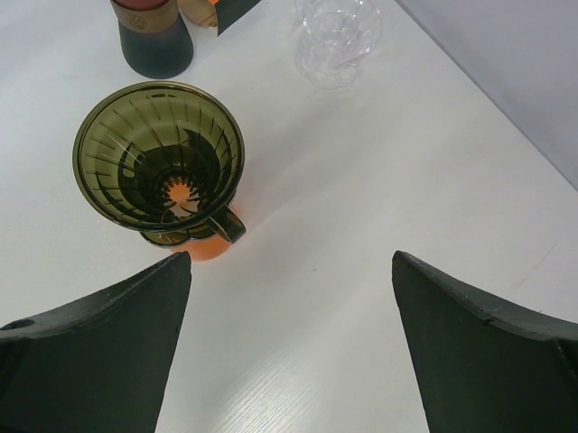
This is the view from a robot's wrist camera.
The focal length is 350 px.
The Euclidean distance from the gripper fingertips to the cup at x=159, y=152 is 176 mm.
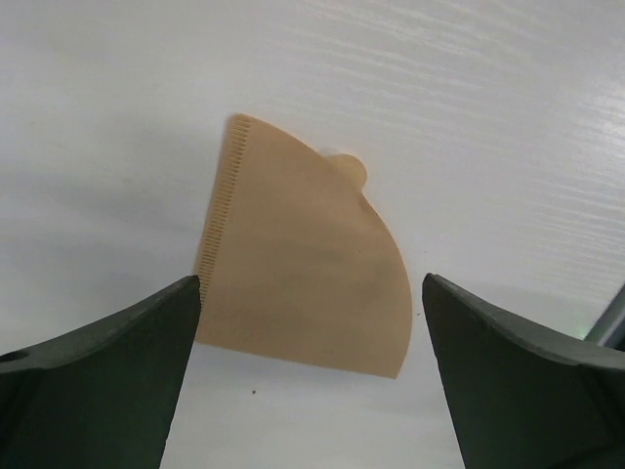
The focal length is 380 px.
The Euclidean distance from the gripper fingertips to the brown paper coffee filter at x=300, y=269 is 27 mm.
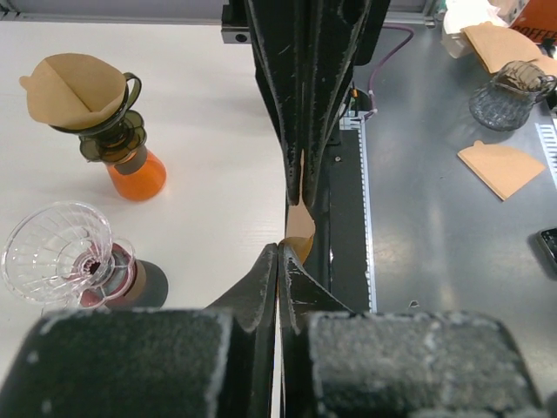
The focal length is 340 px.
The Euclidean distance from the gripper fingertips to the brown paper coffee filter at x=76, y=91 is 424 mm.
